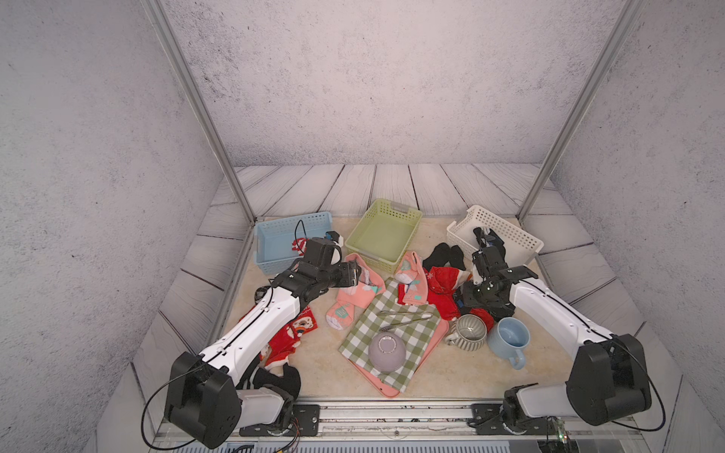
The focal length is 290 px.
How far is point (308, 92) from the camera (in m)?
0.885
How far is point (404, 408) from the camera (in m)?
0.778
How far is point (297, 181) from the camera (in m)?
1.146
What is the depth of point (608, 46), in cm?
77.7
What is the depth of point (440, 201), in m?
1.218
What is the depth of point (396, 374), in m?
0.812
